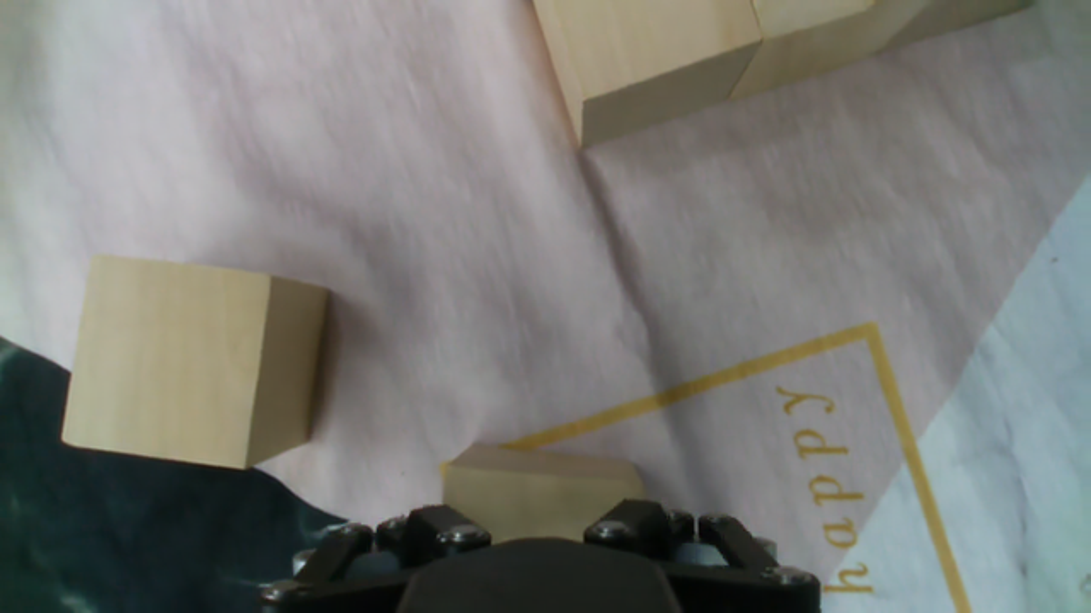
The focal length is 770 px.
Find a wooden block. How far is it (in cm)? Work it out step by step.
Position in the image: (191, 383)
Endpoints: (181, 461), (207, 268)
Size in pixels = √((207 − 181)² + (461 − 268)²) = 195 px
Real size ≈ 5.9 cm
Distance = focal length × real size ÷ size in pixels = 770 × 5.9 ÷ 195 = 23.3 cm
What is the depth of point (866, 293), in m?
0.29
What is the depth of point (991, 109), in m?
0.29
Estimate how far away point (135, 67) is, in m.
0.30
